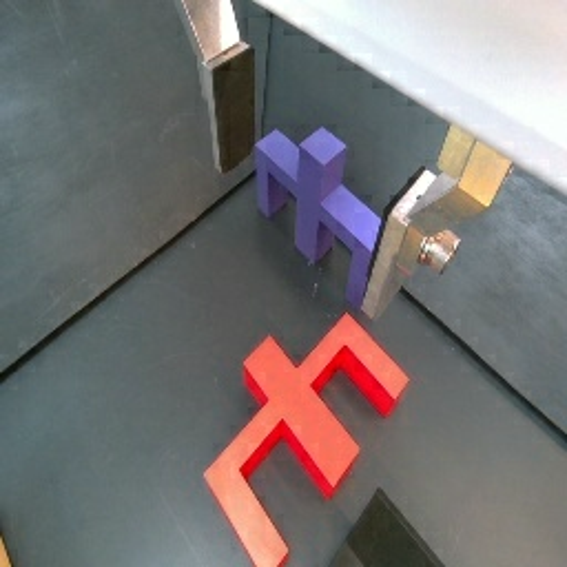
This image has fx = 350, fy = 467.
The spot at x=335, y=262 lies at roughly 0.38 meters from the camera.
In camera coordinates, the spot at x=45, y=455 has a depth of 0.28 meters.
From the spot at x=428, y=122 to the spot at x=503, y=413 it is 0.21 meters.
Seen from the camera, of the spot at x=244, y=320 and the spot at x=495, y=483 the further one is the spot at x=244, y=320.
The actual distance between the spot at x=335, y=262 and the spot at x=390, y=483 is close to 0.17 meters.
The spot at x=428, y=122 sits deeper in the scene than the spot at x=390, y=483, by 0.07 meters.
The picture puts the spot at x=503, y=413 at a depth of 0.30 meters.
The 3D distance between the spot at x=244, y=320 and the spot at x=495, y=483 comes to 0.24 meters.
